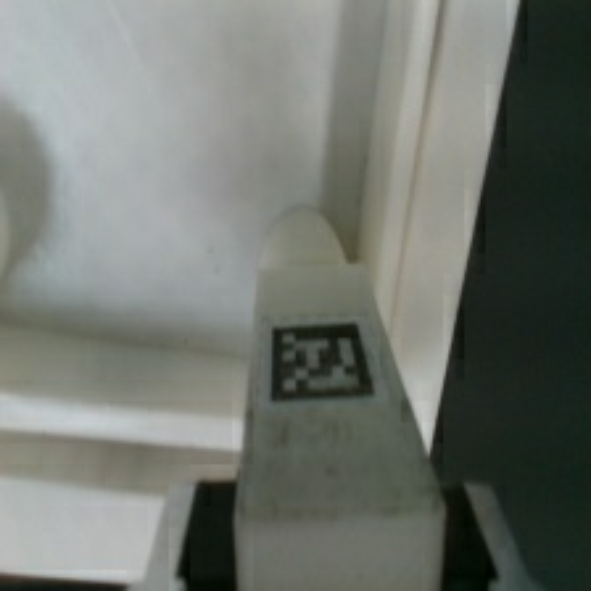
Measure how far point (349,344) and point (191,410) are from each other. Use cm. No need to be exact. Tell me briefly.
About 7 centimetres, straight-line.
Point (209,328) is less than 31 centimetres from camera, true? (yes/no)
Yes.
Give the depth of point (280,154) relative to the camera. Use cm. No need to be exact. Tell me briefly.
Looks like 14 centimetres.
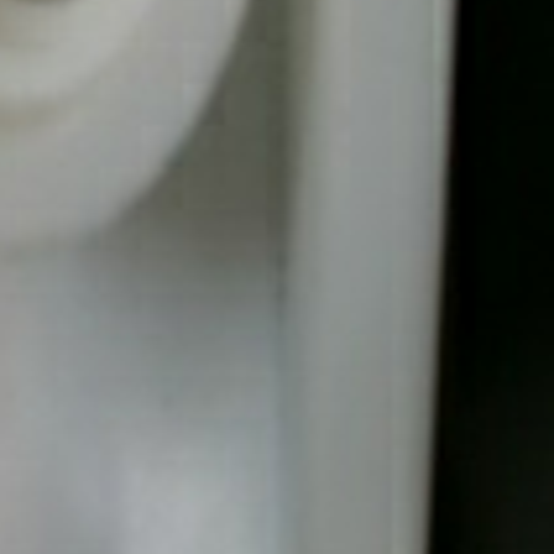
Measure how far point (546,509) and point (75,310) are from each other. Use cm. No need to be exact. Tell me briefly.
About 5 centimetres, straight-line.
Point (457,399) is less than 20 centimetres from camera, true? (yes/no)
Yes.
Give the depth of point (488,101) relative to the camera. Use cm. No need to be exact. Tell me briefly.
Looks like 8 centimetres.
